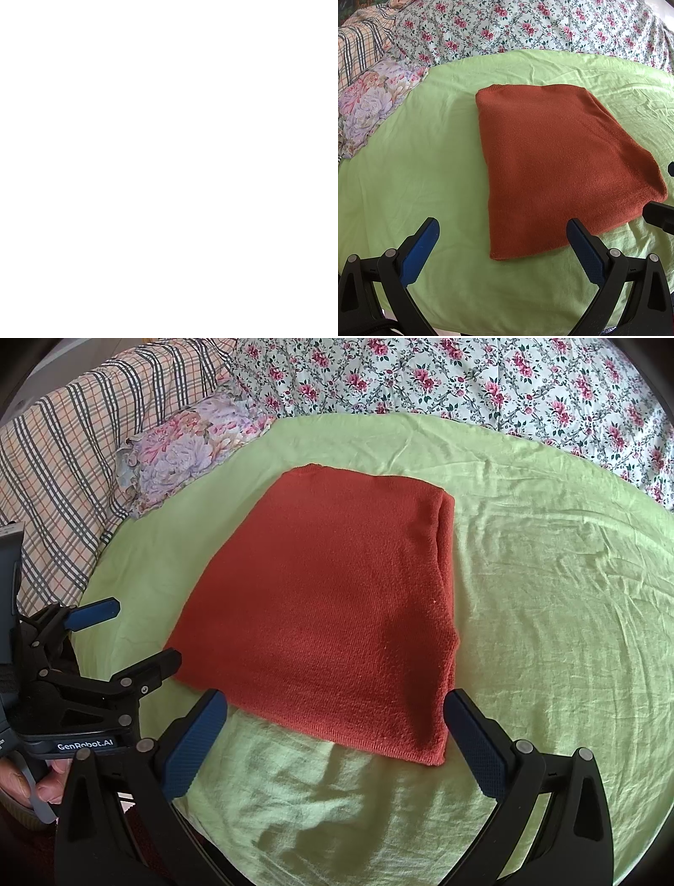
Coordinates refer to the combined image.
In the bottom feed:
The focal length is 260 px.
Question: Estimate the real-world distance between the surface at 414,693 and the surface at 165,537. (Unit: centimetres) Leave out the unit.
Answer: 46.1

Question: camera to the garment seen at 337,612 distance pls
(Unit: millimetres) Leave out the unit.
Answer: 188

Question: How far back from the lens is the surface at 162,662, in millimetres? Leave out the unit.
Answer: 133

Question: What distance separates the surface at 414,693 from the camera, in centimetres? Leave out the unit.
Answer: 14.2

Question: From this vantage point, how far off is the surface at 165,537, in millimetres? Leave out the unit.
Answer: 378

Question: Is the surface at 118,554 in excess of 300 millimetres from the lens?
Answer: Yes

